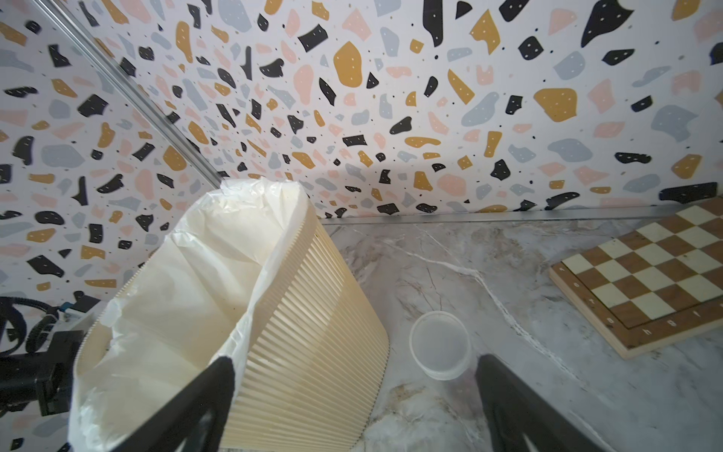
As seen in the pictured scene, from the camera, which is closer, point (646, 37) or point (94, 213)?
point (646, 37)

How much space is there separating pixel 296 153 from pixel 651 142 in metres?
0.625

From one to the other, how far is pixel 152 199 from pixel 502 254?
0.863m

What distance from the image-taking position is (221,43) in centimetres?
48.5

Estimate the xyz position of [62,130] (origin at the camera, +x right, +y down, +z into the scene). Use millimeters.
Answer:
(-653, -195, 562)

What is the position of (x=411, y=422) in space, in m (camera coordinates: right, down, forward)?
(0.078, 0.258, 0.353)

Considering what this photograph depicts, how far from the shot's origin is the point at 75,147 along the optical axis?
0.578 meters

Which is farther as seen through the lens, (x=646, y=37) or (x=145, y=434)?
(x=646, y=37)

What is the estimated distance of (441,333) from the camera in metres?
0.238

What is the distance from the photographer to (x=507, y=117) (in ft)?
1.317

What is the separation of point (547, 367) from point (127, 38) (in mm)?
952

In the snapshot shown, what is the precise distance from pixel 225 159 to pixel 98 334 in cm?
56.0

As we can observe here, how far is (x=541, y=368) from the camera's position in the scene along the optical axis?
1.080 feet

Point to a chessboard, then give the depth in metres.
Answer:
[645,274], 0.320 metres

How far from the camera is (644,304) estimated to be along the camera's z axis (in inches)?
11.89

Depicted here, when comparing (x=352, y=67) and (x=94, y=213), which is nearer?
(x=352, y=67)

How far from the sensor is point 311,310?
25.0 centimetres

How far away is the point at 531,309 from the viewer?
1.238 feet
